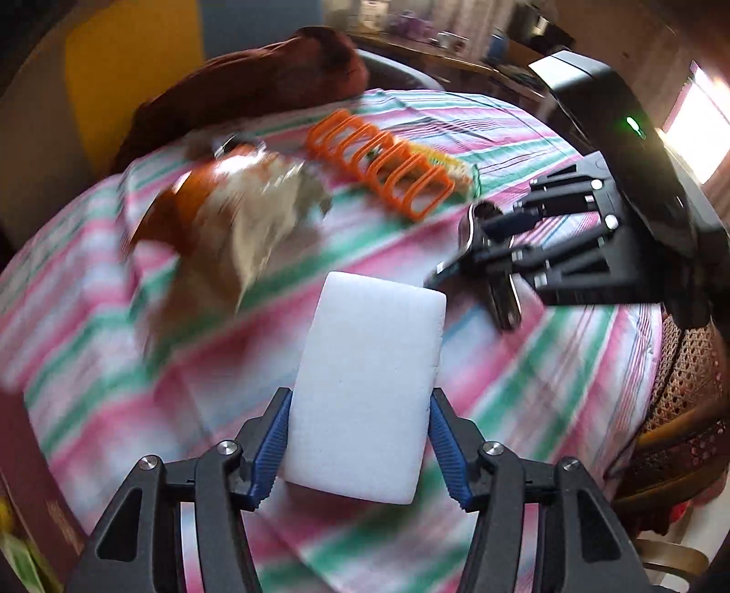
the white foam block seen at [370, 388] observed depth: 11cm
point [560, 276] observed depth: 11cm
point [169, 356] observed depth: 13cm
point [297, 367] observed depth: 13cm
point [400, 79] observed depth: 47cm
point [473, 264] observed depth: 17cm
